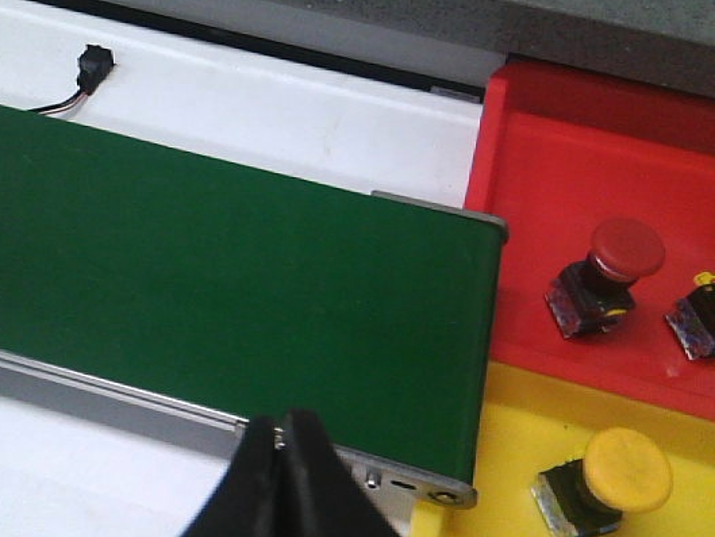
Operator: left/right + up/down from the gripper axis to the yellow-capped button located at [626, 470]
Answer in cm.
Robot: 15.0 cm to the right, 11.0 cm down
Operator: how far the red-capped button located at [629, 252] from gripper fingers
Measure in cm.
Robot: Approx. 30.7 cm
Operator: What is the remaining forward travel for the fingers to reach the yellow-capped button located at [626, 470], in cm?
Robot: Approx. 15.3 cm
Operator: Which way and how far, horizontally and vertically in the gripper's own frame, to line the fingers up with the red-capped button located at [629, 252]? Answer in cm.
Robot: 18.2 cm to the right, 3.8 cm down
